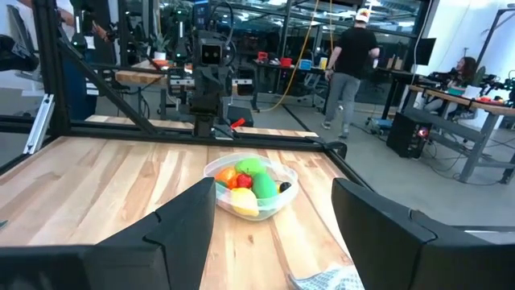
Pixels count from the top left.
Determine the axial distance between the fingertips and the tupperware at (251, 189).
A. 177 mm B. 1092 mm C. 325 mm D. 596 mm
C
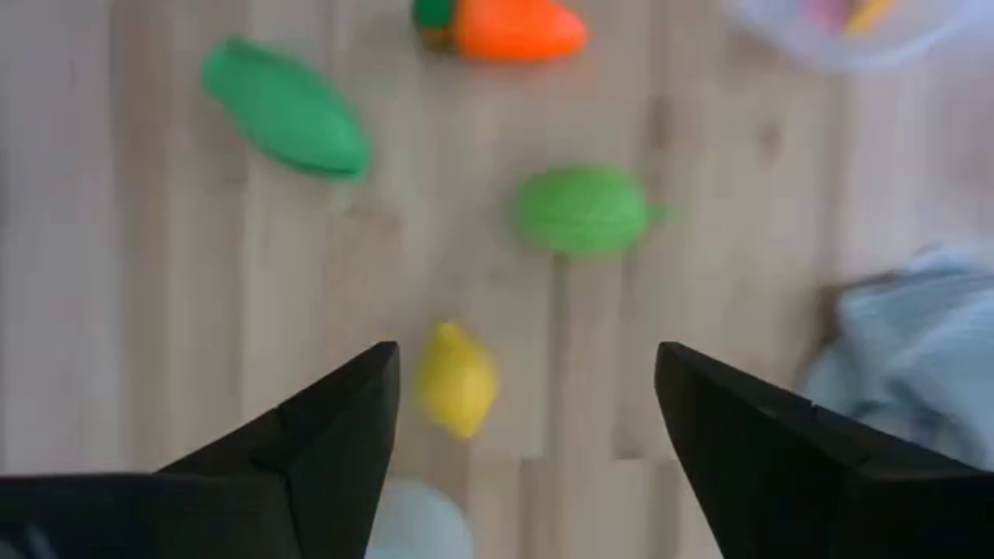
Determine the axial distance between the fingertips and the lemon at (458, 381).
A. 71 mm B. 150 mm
B
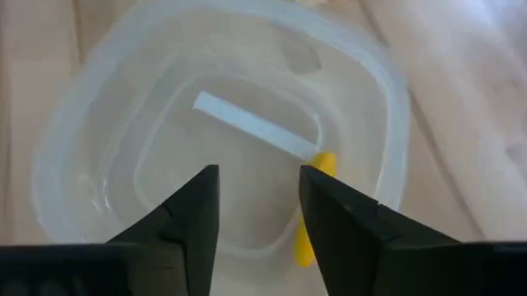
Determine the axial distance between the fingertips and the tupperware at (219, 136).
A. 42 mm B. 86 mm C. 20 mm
B
